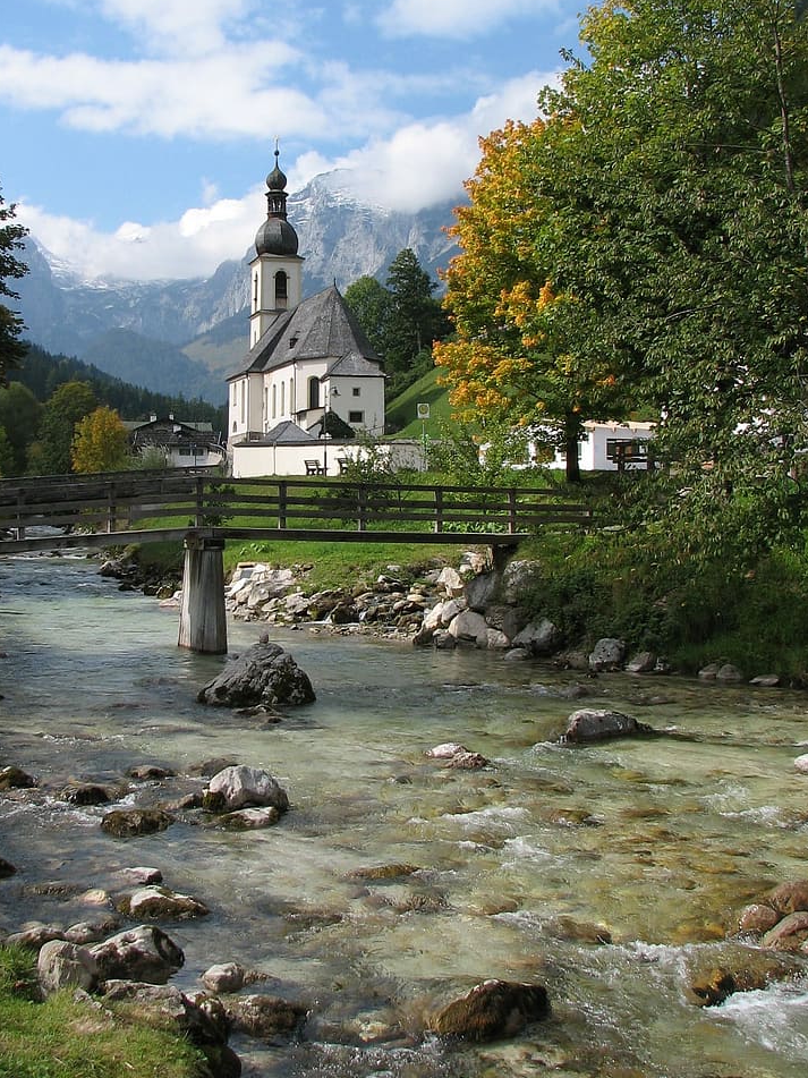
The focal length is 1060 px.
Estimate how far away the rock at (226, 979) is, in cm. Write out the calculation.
Edges: (200, 981), (247, 976)
Physical size ≈ 32.9 cm
Size in pixels = √((247 − 200)² + (981 − 976)²) = 47 px
Distance = focal length × physical size / size in pixels = 1060 × 32.9 / 47 = 742.0 cm
